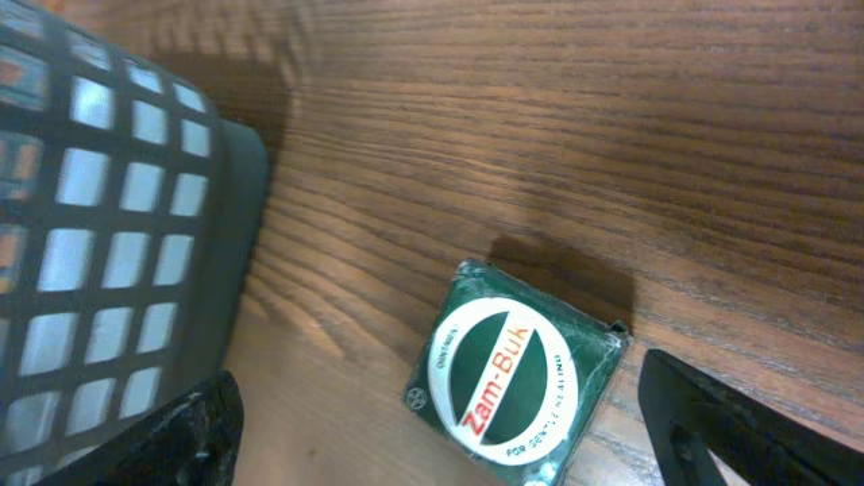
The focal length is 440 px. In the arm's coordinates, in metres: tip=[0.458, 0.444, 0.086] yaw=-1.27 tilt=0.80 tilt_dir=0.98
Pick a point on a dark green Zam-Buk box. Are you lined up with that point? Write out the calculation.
Dark green Zam-Buk box: pixel (520, 357)
Where the gripper would land, going straight down: (527, 372)
Offset right in the picture ≈ -0.003 m
Offset up in the picture ≈ 0.005 m
Picture right, in the arm's axes = (cos(yaw), sin(yaw)) = (cos(-1.27), sin(-1.27)) = (0.296, -0.955)
Picture up, in the arm's axes = (-sin(yaw), cos(yaw)) = (0.955, 0.296)
Move = offset right × picture right + offset up × picture up = -0.003 × (0.296, -0.955) + 0.005 × (0.955, 0.296) = (0.004, 0.004) m
Goal = tip + move = (0.458, 0.444) + (0.004, 0.004) = (0.462, 0.448) m
Distance to move = √(0.004² + 0.004²) = 0.006 m
Lined up (within 0.02 m)? 0.006 < 0.02, so yes
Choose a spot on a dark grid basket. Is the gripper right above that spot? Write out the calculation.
Dark grid basket: pixel (132, 174)
Where the gripper would land, going straight down: (527, 372)
Offset right in the picture ≈ -0.150 m
Offset up in the picture ≈ 0.077 m
Picture right, in the arm's axes = (cos(yaw), sin(yaw)) = (cos(-1.27), sin(-1.27)) = (0.296, -0.955)
Picture up, in the arm's axes = (-sin(yaw), cos(yaw)) = (0.955, 0.296)
Move = offset right × picture right + offset up × picture up = -0.150 × (0.296, -0.955) + 0.077 × (0.955, 0.296) = (0.029, 0.166) m
Goal = tip + move = (0.458, 0.444) + (0.029, 0.166) = (0.487, 0.610) m
Distance to move = √(0.029² + 0.166²) = 0.169 m
Lined up (within 0.02 m)? 0.169 ≥ 0.02, so no
